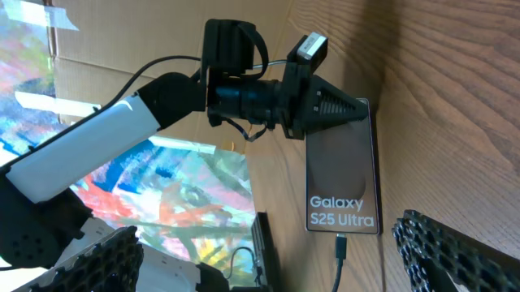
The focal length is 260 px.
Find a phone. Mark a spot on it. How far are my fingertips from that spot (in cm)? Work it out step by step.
Where the fingertips would meet: at (257, 241), depth: about 9.5 cm
Phone: at (344, 206), depth: about 29.4 cm
Forward = object depth - fingertip depth = 29.4 - 9.5 = 19.9 cm
Right of the fingertips: about 9.7 cm
Down from the fingertips: about 3.4 cm
Total distance = sqrt(forward^2 + right^2 + down^2) = sqrt(19.9^2 + 9.7^2 + 3.4^2) = 22.4 cm
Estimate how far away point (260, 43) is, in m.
0.337
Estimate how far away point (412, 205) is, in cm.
24.6
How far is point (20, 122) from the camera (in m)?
0.843
